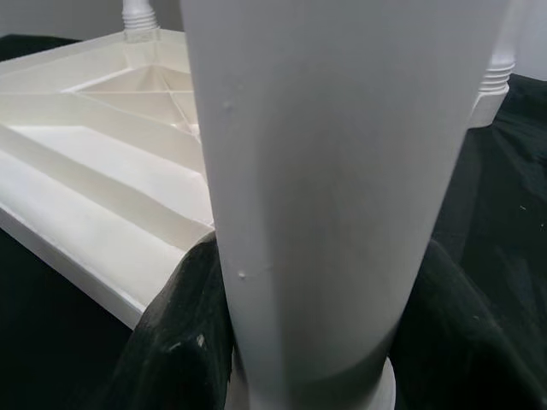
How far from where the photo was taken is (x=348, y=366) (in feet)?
0.203

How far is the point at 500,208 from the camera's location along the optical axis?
27.9 centimetres

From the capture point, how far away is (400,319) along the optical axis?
0.205ft

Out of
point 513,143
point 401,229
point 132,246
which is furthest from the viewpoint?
point 513,143

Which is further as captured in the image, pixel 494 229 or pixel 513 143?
pixel 513 143

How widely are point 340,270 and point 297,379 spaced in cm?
2.6

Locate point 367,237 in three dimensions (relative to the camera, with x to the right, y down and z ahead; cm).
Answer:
(1.4, 0.5, 5.1)

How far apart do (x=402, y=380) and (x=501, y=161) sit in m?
0.356

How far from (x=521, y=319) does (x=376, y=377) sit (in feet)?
0.569

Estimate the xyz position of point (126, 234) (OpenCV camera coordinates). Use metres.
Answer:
(-0.093, 0.021, 0.218)

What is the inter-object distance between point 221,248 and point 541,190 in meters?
0.347

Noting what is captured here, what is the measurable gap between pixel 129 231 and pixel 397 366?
192 mm

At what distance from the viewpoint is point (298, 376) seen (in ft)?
0.208

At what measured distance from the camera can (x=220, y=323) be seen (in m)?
0.061

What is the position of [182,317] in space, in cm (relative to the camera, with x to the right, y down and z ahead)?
(-1.5, 1.9, 5.7)

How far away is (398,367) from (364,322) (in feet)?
0.052

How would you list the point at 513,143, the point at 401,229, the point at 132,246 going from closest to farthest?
the point at 401,229
the point at 132,246
the point at 513,143

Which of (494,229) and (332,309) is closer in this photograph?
(332,309)

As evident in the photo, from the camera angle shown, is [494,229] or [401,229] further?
[494,229]

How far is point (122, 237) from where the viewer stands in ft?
0.709

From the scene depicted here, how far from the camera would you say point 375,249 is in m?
0.052

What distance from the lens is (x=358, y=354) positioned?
2.40 inches

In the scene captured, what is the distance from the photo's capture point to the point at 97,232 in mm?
218
